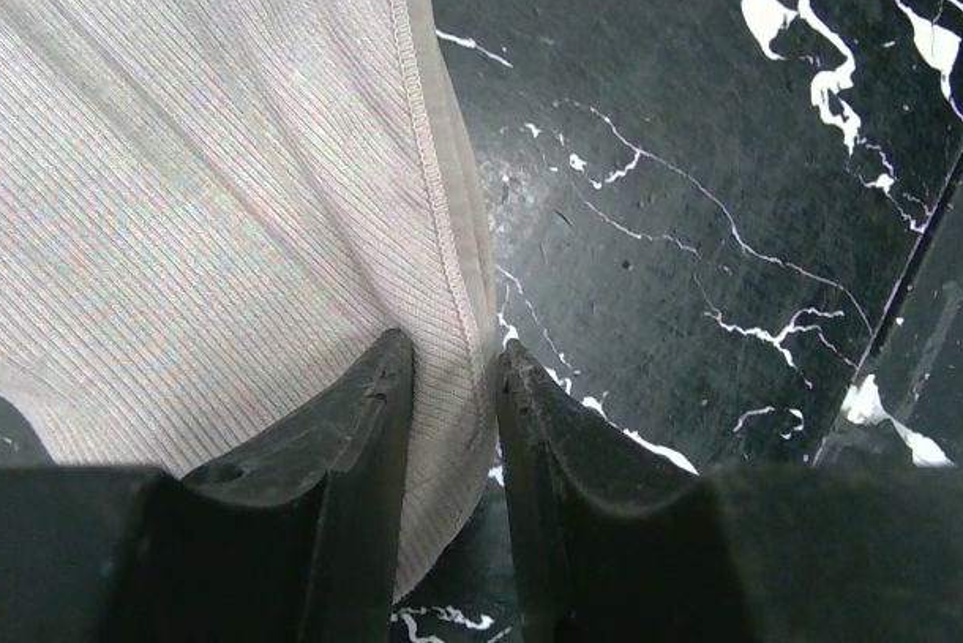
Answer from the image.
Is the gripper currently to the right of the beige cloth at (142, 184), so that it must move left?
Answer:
Yes.
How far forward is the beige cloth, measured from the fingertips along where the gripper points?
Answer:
About 1.5 cm along the axis.
